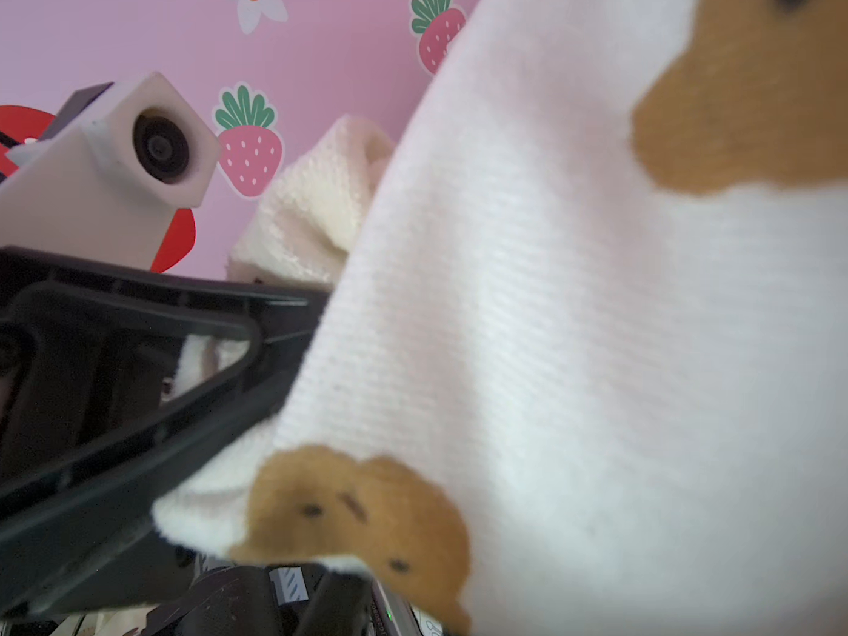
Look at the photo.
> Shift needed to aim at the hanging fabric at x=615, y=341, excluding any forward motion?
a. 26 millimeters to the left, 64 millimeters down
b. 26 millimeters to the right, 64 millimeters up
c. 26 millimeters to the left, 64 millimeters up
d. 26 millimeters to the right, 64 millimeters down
b.
